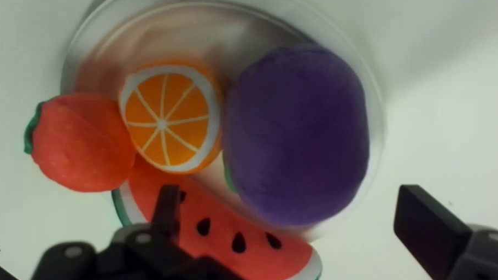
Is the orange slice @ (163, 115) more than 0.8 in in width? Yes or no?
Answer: Yes.
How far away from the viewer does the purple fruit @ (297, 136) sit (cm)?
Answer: 15.9 cm.
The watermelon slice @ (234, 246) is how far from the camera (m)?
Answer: 0.224 m.
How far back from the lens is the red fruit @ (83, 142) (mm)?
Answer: 188 mm.
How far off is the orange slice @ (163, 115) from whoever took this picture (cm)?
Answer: 18.5 cm.
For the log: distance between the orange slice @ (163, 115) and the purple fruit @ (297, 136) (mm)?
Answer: 63 mm.
